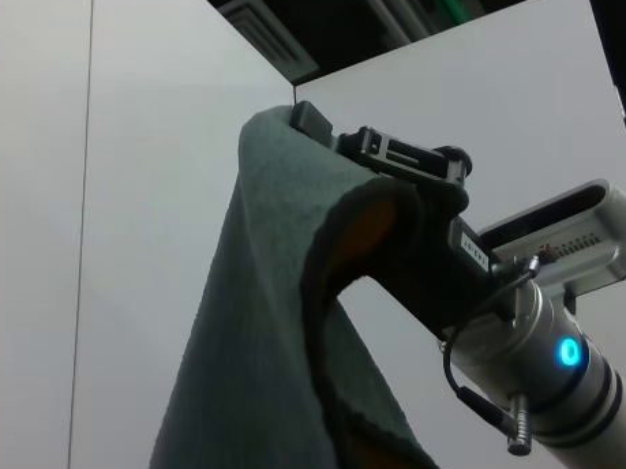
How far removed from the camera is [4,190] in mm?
628

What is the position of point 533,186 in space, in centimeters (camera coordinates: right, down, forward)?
(24.9, -5.4, 96.9)

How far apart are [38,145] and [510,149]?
0.56 metres

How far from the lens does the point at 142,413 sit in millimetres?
697

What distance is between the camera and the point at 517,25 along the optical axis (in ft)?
3.48

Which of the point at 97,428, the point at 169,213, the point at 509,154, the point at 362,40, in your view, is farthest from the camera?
the point at 362,40

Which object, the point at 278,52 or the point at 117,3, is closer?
the point at 117,3

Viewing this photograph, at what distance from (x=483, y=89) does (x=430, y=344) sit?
326 millimetres

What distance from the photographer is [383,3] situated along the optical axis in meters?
2.81

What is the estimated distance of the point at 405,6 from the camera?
282.5 centimetres

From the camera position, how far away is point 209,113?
3.108ft

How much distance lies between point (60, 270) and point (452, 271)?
0.36 metres

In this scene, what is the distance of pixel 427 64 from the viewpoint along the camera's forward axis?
3.583ft

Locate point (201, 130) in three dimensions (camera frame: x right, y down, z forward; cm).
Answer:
(-12.4, -11.6, 92.2)

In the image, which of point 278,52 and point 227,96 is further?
point 278,52

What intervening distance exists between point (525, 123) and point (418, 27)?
79.10 inches

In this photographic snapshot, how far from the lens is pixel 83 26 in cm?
78.0

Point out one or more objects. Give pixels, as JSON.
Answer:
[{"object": "towel", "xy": [252, 404]}]
